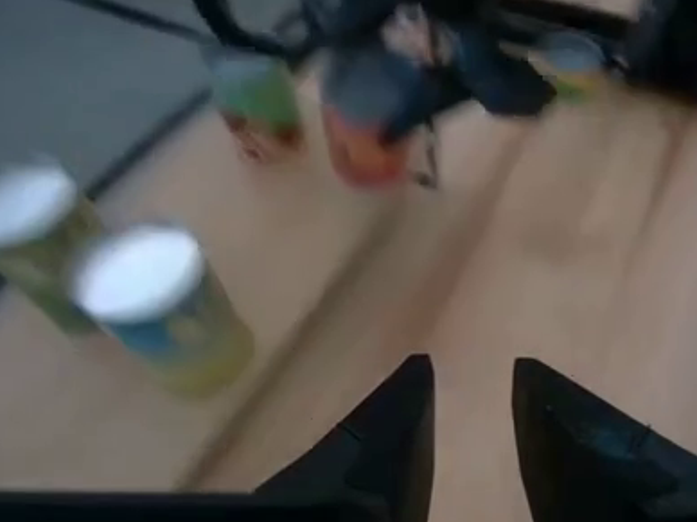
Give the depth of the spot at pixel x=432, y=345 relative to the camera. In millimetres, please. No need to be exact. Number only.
433

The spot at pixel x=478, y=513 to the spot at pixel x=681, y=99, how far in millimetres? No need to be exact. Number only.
477

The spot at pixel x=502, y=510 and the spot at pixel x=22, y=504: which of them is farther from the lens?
spot at pixel x=502, y=510

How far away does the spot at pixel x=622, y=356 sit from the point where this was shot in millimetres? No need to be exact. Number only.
405

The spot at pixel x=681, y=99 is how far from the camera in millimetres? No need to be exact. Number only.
572

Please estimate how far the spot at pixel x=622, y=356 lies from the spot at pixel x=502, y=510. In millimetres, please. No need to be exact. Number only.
147

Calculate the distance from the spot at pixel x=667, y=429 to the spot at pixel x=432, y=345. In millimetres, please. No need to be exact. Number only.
176

